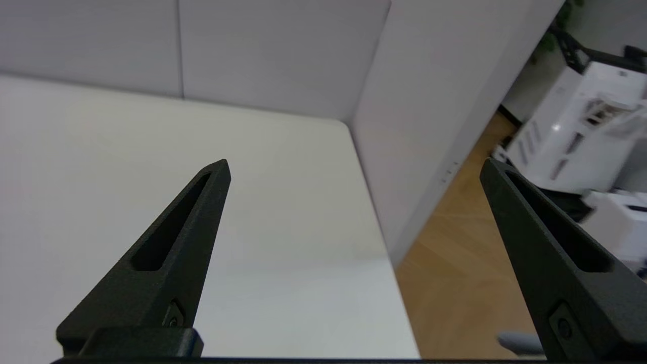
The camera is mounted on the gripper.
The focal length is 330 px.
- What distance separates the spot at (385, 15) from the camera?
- 65.4 cm
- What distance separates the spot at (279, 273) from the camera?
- 43.6 cm
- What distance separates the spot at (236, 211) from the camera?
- 50.4 cm
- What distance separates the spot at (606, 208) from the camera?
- 162.5 cm
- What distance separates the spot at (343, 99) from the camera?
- 75.1 cm
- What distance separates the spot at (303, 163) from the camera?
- 63.2 cm
